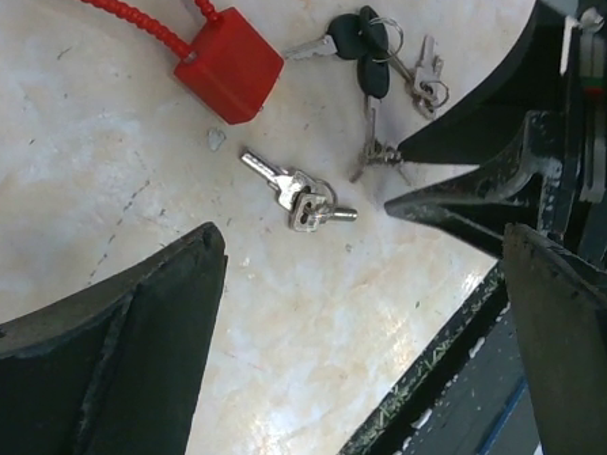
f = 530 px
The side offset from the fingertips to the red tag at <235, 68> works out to 4.9 cm left.
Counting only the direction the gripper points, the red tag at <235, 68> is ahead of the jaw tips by 7.4 cm.
